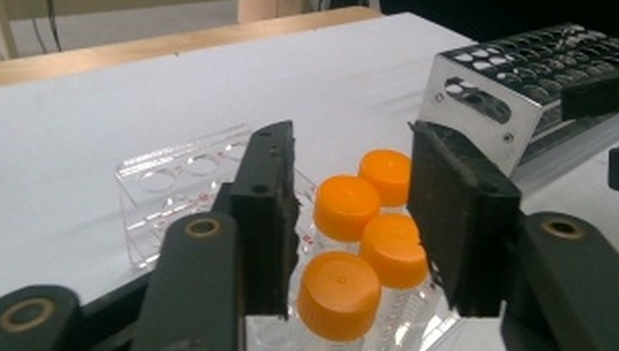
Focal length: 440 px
depth of the orange caps at [346, 201]
a. 22.4 centimetres
b. 13.8 centimetres
b
So how far is the spot at [145, 23] from the orange caps at [346, 201]?
a. 110.2 centimetres
b. 239.8 centimetres
b
Along the viewing direction, how far away is the spot at [500, 25]?
a. 257.2 centimetres
b. 120.8 centimetres
b
Would the spot at [277, 92] be more than 70 centimetres from the camera in this shot?
a. Yes
b. No
b
How far away does the spot at [145, 23] sit from the point where this was shot?
a. 73.1 centimetres
b. 223.0 centimetres
c. 41.9 centimetres
d. 127.7 centimetres
b
Checking: how far is the spot at [279, 29] from the spot at [153, 25]?
a. 185.8 centimetres
b. 400.2 centimetres
c. 86.3 centimetres
a
depth check: the spot at [43, 11] beyond the spot at [153, 25]?
a. Yes
b. No
b
